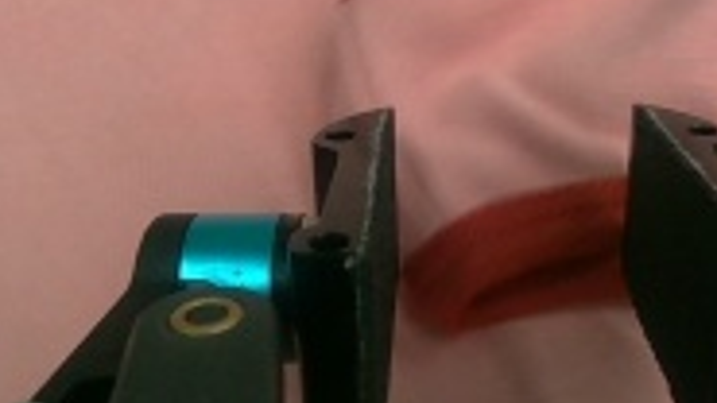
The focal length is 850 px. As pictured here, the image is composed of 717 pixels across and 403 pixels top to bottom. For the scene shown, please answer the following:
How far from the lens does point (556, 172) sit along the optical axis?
103 millimetres

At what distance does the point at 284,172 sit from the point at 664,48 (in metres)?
0.058

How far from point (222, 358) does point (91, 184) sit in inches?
3.03

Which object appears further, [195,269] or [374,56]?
[374,56]

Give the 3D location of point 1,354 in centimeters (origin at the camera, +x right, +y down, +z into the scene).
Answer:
(-4.9, 2.1, 12.2)

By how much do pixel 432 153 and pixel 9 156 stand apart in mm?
70

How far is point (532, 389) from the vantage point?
0.108 metres

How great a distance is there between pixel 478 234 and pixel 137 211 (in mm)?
55

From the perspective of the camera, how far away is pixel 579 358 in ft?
0.359

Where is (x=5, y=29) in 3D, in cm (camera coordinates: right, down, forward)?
(-6.0, -3.0, 14.9)

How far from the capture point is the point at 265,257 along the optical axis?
0.078 metres

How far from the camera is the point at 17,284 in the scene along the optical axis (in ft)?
0.415

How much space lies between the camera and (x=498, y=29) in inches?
4.80

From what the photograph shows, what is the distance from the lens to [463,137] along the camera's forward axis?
0.357 feet

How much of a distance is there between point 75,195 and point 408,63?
0.180 ft

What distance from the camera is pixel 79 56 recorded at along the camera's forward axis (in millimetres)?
145

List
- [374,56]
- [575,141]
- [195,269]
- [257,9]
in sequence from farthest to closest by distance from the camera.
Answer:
[257,9]
[374,56]
[575,141]
[195,269]

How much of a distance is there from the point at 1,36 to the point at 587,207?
0.105 meters

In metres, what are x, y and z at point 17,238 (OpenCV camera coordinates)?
(-0.050, 0.005, 0.130)

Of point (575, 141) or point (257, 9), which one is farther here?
point (257, 9)

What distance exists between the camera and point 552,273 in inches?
4.07

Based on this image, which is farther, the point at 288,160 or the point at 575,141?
the point at 288,160

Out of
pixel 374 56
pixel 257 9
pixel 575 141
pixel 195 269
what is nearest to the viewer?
pixel 195 269
